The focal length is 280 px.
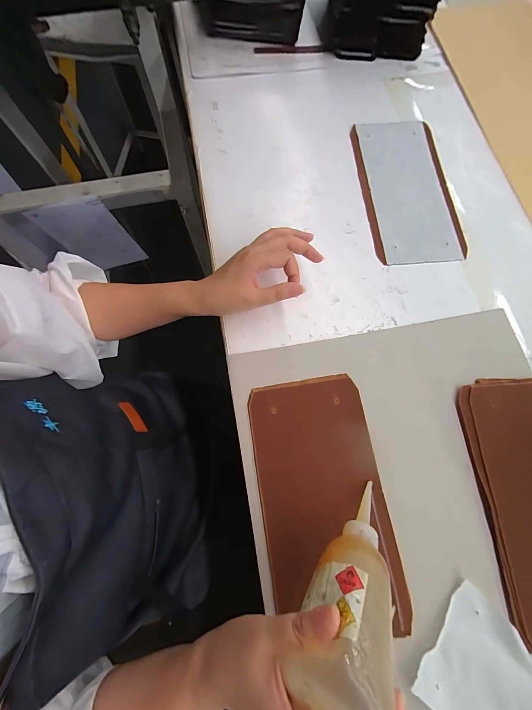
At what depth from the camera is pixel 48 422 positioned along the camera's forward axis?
0.816 feet

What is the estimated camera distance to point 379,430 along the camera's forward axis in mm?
327

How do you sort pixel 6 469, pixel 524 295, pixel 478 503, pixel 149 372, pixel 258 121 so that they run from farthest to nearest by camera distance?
1. pixel 149 372
2. pixel 258 121
3. pixel 524 295
4. pixel 478 503
5. pixel 6 469

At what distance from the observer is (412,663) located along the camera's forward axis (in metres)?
0.26

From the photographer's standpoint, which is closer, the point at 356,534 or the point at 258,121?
the point at 356,534

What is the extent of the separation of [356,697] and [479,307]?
15.79 inches

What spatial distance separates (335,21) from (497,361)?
58.7 cm

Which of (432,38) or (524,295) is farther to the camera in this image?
(432,38)

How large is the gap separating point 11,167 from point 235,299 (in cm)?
89.1

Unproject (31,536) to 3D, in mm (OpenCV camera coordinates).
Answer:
(-152, 118, 183)

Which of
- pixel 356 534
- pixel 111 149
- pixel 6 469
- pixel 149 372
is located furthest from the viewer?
pixel 111 149

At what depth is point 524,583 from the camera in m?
0.29

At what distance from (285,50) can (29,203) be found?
531mm

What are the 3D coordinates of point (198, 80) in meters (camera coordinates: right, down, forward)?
(-0.108, -0.440, 0.454)

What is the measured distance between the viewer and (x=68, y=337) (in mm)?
311

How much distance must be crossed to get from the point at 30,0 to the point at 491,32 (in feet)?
2.55

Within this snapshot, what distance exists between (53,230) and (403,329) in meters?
0.68

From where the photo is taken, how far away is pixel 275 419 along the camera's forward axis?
32.4 centimetres

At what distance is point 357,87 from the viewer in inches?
18.43

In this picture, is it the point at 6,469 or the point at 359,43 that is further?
the point at 359,43

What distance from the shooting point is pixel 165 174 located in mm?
549

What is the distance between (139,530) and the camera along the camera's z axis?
0.34 metres

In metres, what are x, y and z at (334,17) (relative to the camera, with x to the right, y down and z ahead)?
(0.112, -0.548, 0.459)
